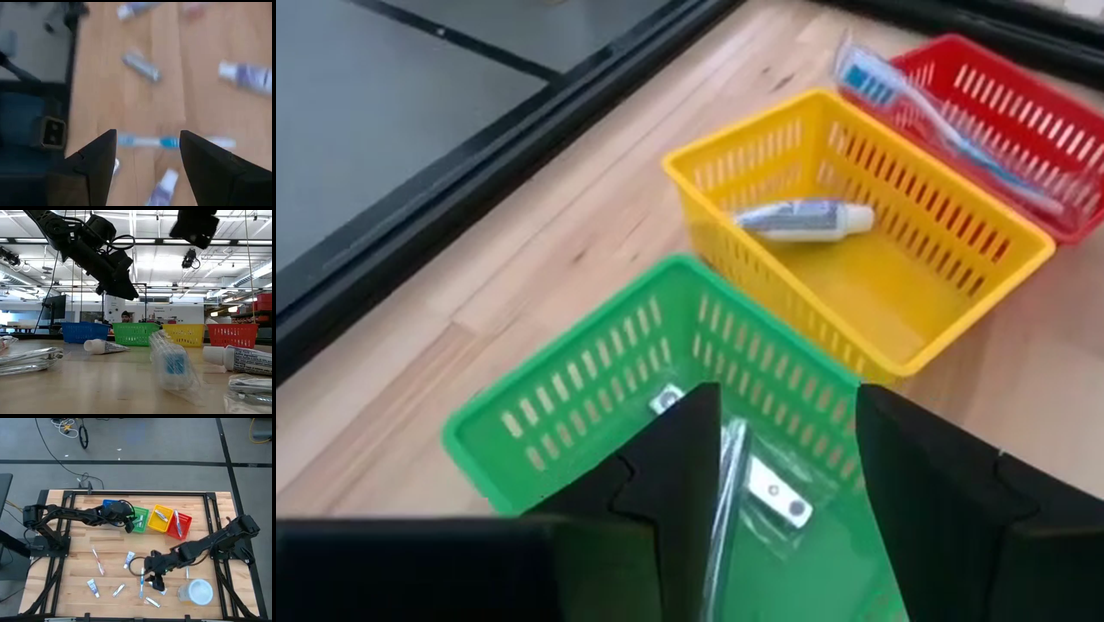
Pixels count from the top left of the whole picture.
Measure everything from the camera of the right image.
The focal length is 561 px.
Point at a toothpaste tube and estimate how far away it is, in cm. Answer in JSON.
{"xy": [808, 218], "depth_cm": 28.8}
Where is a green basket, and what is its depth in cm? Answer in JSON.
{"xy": [591, 389], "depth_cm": 22.1}
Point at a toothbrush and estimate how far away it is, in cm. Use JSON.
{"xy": [942, 127], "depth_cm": 30.0}
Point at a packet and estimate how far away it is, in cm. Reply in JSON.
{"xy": [762, 492], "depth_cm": 22.0}
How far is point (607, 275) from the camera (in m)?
0.294
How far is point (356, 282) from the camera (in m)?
0.259
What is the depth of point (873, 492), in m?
0.095
